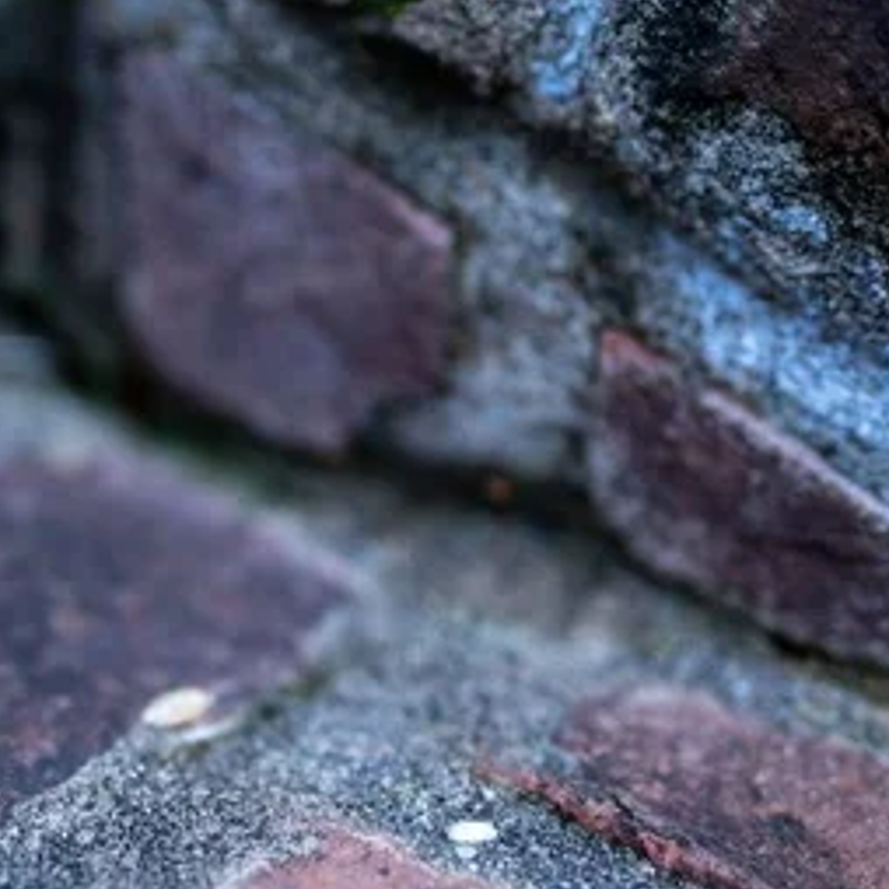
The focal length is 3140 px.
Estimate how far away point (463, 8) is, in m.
0.68
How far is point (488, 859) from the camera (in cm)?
63.6
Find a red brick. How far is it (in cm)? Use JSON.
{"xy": [271, 264], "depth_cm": 73.9}
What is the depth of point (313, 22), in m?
0.70
